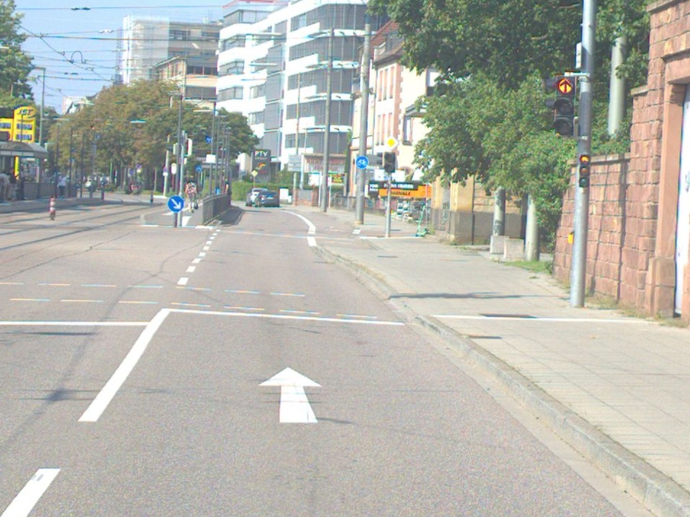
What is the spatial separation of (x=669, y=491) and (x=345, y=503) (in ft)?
5.17

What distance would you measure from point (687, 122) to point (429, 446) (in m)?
16.6

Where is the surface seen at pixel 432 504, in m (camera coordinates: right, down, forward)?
(0.43, 1.20, 12.42)

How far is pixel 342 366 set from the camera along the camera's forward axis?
21888 millimetres

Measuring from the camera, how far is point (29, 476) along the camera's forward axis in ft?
44.5

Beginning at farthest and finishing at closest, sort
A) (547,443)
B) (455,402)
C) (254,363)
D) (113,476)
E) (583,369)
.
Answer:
(254,363) → (583,369) → (455,402) → (547,443) → (113,476)

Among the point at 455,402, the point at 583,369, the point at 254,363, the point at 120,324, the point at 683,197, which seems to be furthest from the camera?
the point at 683,197

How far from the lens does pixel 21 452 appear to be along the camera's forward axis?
14633 millimetres

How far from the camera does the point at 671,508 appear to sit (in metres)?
12.2

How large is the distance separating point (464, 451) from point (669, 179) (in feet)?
56.4

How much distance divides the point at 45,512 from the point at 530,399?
24.3 feet

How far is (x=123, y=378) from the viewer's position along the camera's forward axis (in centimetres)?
1993

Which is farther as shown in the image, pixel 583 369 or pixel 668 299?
pixel 668 299

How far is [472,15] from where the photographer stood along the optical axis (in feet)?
150

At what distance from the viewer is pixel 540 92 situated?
58344 mm

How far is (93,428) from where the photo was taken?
52.9 feet

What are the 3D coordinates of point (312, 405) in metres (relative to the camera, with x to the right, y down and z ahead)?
(-0.23, 1.04, 18.00)

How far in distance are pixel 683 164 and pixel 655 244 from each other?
2304mm

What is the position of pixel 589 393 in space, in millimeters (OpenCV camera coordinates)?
(1752, 964, 18004)

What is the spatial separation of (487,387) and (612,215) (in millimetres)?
18527

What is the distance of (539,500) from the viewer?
499 inches

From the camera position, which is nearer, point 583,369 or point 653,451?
point 653,451
